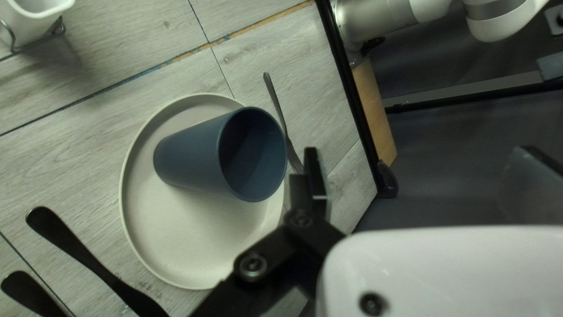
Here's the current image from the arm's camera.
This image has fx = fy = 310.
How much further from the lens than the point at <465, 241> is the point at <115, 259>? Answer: 0.266 m.
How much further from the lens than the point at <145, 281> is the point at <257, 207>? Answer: 0.120 m.
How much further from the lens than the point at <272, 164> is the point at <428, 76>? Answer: 0.590 m.
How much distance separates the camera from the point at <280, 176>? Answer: 0.322 m.
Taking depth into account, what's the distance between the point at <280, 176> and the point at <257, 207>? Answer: 0.180 m.
